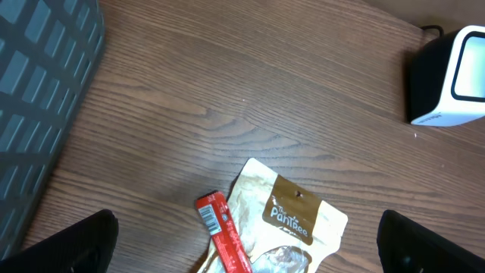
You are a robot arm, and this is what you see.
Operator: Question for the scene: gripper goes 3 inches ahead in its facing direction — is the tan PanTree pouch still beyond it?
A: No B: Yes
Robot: B
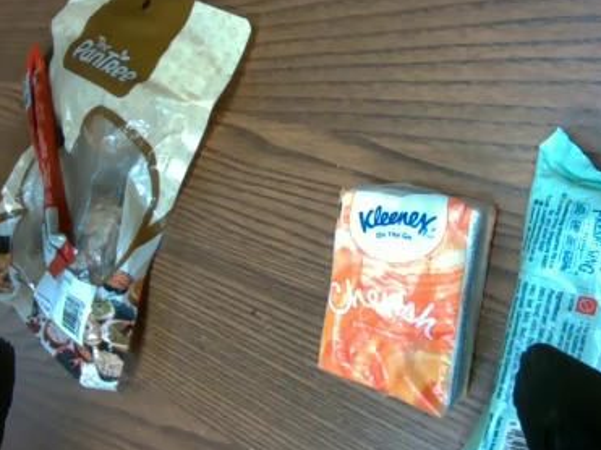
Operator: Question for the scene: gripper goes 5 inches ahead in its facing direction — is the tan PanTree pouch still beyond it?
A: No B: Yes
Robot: B
